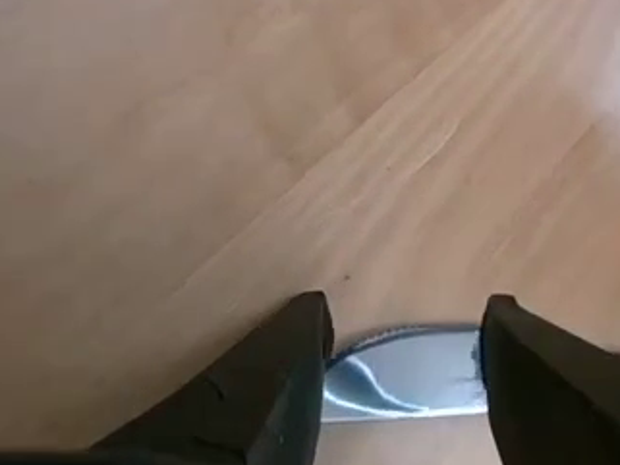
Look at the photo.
1. Distance from camera: which is greater, pixel <18, 182> or pixel <329, 132>?
pixel <329, 132>
2. For this image, determine the depth of pixel <252, 365>.
7.8 centimetres
3. Depth reading at pixel <165, 354>?
9.7 centimetres
4. Checking: how far is pixel <76, 201> from pixel <329, 132>?
4.5 centimetres
5. Check: pixel <325, 448> nearer than 15 centimetres to camera?
yes
6. Who's closer to the camera, pixel <76, 201> or pixel <323, 220>?
pixel <76, 201>
